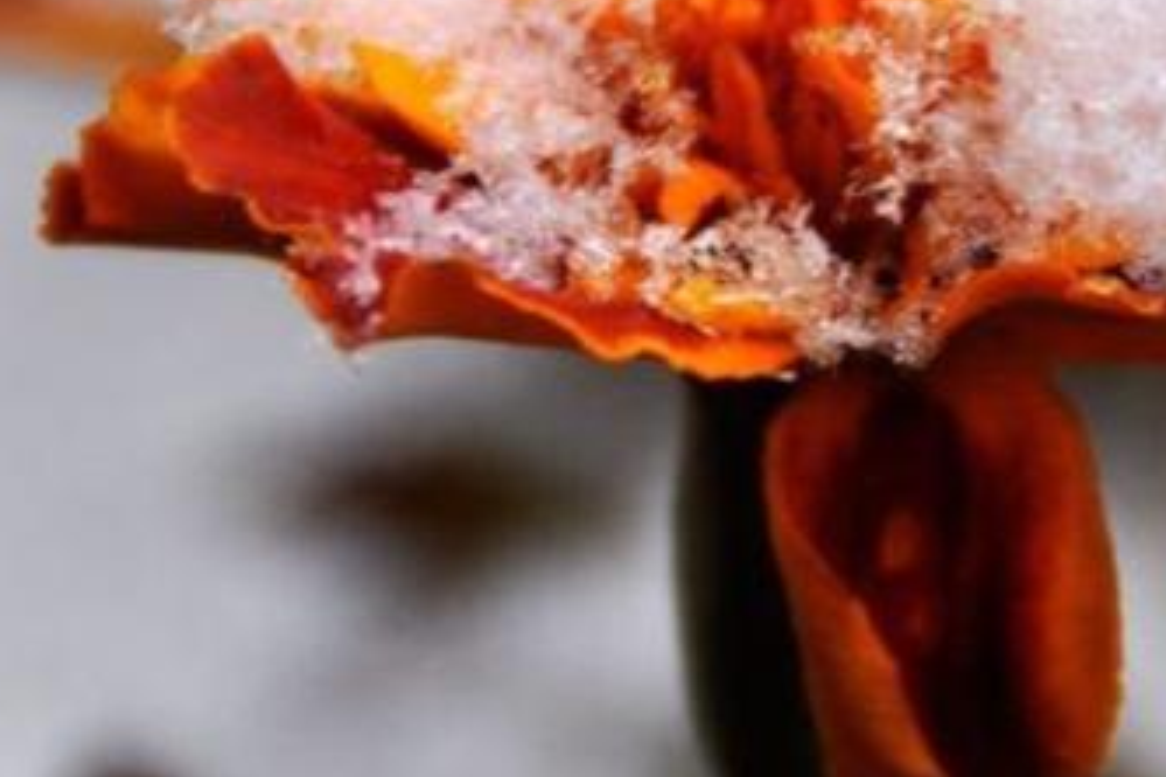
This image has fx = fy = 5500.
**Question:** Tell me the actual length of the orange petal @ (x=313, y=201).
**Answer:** Around 1.9 centimetres.

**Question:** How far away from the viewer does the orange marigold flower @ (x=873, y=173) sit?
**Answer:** Around 15.0 centimetres.

